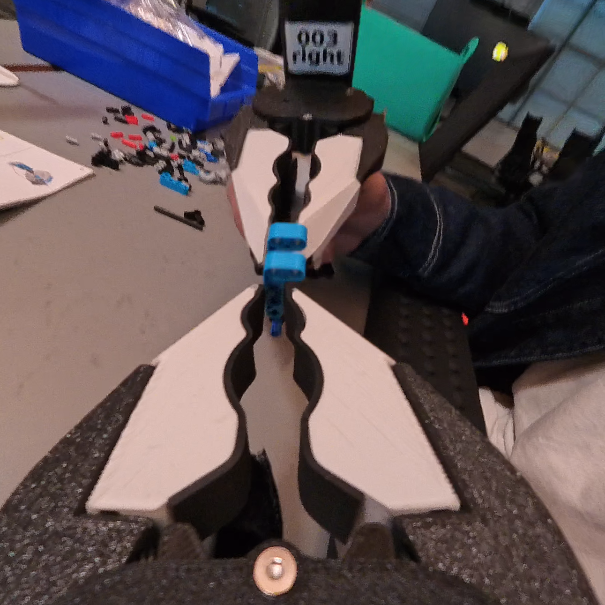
Q: Give me the range from the camera to point x=440, y=166. Measure in mm. Answer in a sentence.
A: From where the picture was taken, point x=440, y=166 is about 1042 mm away.
Q: What depth does the camera see point x=54, y=178 at? Measure in mm. Answer in a sentence.
A: In camera coordinates, point x=54, y=178 has a depth of 320 mm.
Q: Determine whether point x=582, y=291 or point x=160, y=356 is closer to the camera. Answer in a sentence.
A: Comparing how far point x=582, y=291 and point x=160, y=356 are from the camera, the nearer is point x=160, y=356.
Q: From where this photo was taken, how far away is point x=63, y=160? Measure in mm. Answer in a sentence.
A: Point x=63, y=160 has a depth from the camera of 348 mm.
